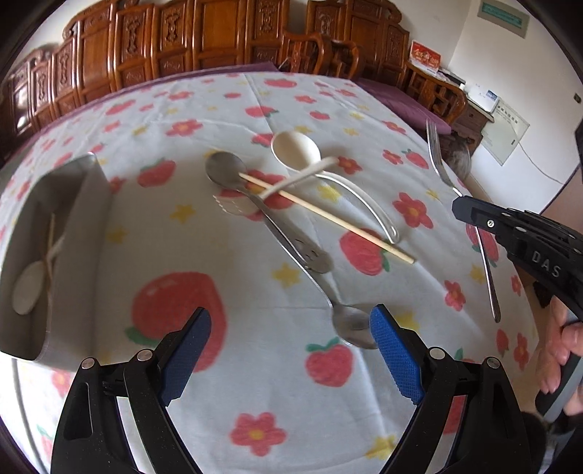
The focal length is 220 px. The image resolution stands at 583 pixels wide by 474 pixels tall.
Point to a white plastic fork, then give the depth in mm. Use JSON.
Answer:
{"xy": [233, 206], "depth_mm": 202}

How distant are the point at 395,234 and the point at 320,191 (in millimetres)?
89

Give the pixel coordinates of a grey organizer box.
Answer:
(73,233)

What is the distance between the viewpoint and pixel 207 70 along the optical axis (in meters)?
0.774

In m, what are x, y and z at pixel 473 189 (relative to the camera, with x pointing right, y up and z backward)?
(1.398, 0.451, -1.255)

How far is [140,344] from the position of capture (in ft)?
0.411

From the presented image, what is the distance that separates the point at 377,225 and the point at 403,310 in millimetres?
90

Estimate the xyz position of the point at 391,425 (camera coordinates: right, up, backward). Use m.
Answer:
(0.076, -0.133, -0.116)

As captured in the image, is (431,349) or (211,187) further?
(211,187)

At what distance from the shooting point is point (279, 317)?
0.508 ft

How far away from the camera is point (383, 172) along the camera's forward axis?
26.8 centimetres

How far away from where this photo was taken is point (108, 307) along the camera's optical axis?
0.132 m

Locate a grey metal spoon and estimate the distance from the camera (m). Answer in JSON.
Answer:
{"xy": [226, 168], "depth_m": 0.212}

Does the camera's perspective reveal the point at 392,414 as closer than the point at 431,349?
No

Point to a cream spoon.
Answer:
(27, 292)

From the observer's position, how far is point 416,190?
26.2cm

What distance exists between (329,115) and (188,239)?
1.047 feet

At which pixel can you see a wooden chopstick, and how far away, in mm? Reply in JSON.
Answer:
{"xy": [328, 215], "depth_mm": 207}

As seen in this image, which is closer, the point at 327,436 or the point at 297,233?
the point at 327,436

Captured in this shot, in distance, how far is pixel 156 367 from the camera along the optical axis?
0.214ft

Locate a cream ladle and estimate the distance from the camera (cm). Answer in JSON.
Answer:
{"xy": [295, 150], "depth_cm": 23.7}

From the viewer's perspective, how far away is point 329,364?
141 millimetres

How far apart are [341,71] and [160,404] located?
3.200 feet
